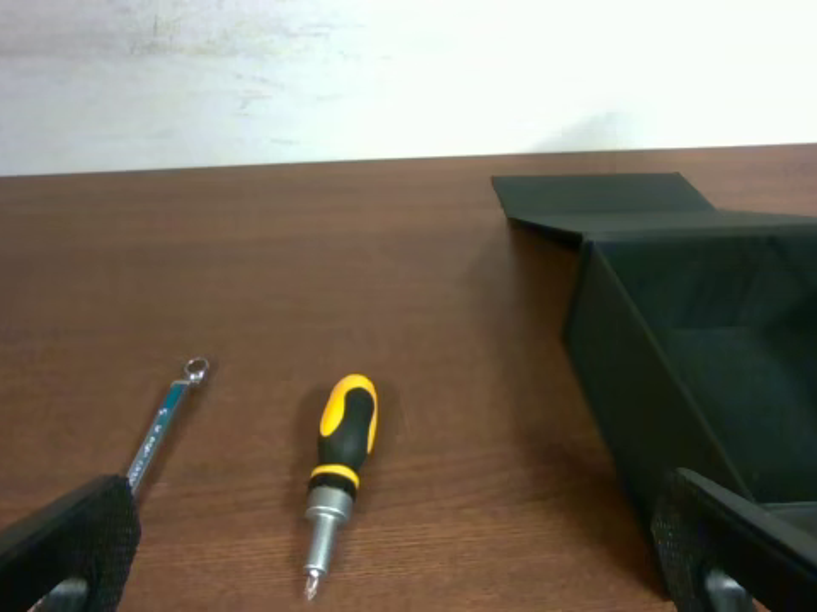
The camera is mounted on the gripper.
Q: how far are the fingertips from the yellow-and-black screwdriver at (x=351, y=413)? (in m) Tell me briefly.
Answer: Approximately 0.200m.
